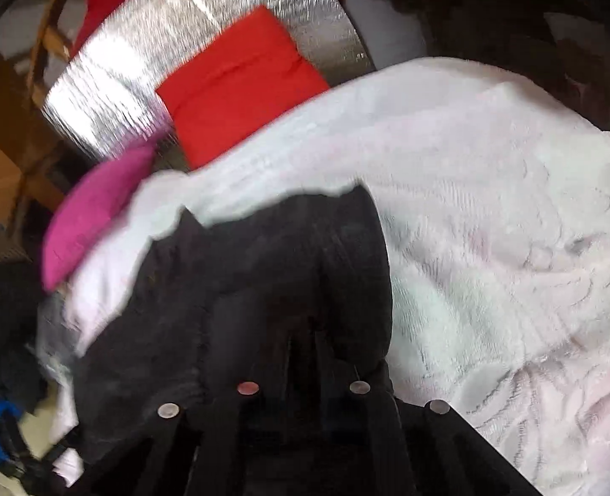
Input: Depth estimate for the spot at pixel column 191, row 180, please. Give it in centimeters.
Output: about 49 centimeters
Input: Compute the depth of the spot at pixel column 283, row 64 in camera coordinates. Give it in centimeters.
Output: about 48 centimeters
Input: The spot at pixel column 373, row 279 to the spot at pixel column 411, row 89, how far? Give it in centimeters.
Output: about 31 centimeters
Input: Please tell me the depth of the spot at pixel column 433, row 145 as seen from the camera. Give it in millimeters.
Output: about 202 millimeters
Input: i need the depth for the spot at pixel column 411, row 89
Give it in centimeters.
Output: about 29 centimeters
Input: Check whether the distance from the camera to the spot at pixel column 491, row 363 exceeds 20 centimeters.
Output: no
